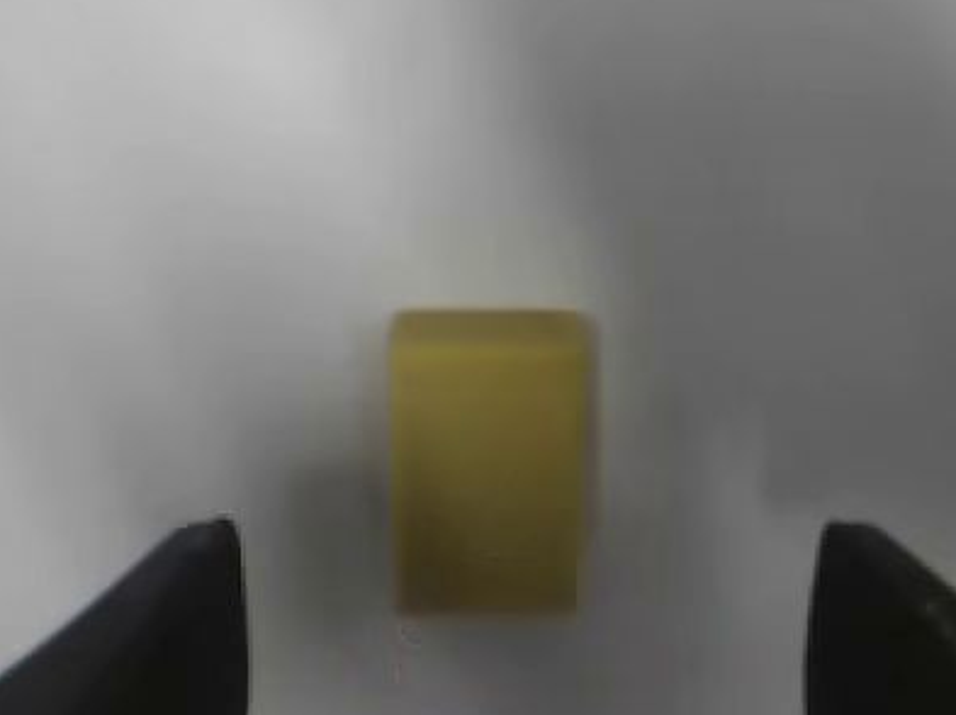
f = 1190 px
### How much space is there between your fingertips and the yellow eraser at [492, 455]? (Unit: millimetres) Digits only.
20

